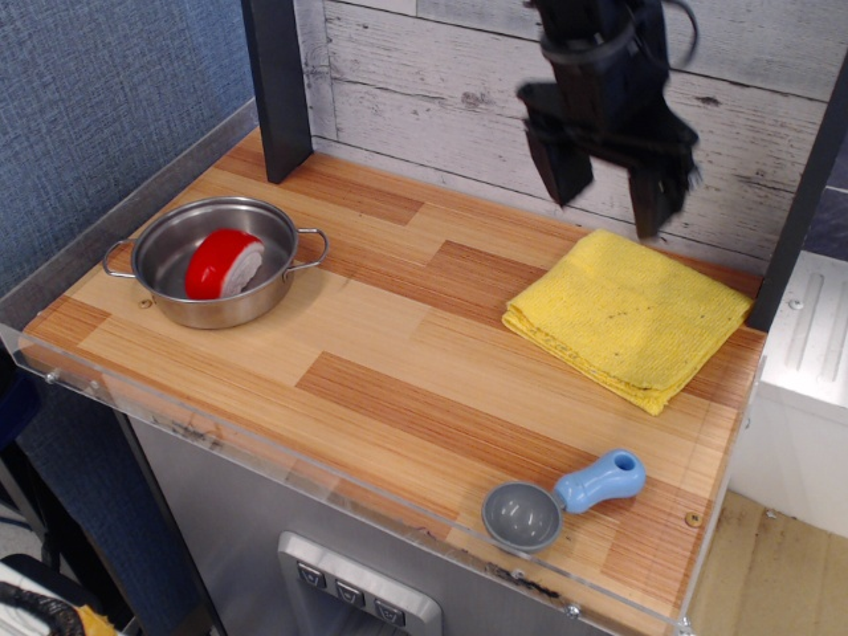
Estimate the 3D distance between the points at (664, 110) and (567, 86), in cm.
4.6
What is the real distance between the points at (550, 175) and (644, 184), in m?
0.067
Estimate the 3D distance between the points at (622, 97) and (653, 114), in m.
0.018
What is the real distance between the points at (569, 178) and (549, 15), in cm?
11.5
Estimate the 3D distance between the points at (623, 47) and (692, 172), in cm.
6.7
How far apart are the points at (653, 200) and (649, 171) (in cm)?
1.5
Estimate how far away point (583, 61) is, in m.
0.338
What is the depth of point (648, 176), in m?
0.368
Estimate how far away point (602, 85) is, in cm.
35.1
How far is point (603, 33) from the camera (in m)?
0.333
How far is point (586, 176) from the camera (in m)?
0.446
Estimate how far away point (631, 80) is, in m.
0.363
